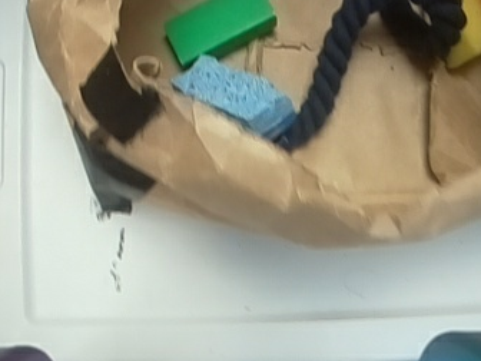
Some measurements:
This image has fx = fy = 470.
How far away does the green block sit from the point where this was shot? No need to be exact.
Answer: 27 centimeters.
Give me a length estimate for the green block. No need to be exact.
Answer: 6 centimeters.
What gripper opening do I need for the green block? No need to be exact.
Answer: 3 centimeters.
How far is it from the paper bag at x=425, y=148 over to the green block at x=238, y=15? No need to be exact.
Answer: 13 centimeters.
